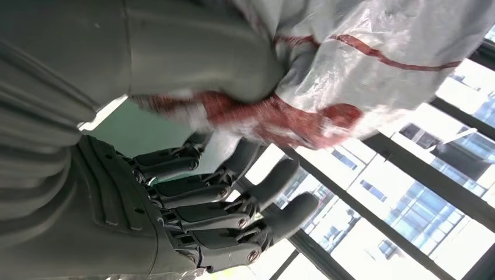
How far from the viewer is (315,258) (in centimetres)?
235.8

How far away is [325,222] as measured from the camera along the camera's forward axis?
2.445 metres

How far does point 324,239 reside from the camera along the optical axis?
2414 millimetres
